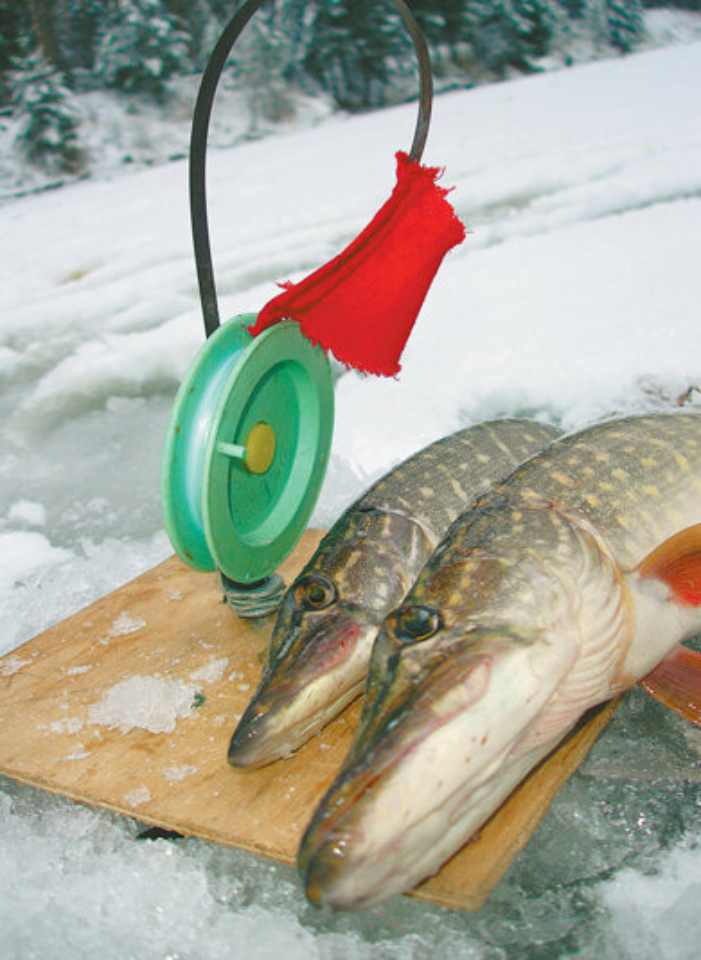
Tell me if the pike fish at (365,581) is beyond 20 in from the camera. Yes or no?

No

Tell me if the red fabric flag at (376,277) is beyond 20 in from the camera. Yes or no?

No

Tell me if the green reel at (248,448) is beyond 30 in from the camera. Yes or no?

No

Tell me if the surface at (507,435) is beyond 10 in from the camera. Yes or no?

Yes

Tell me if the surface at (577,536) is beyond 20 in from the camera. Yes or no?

No

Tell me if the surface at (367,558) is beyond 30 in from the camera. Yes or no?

No

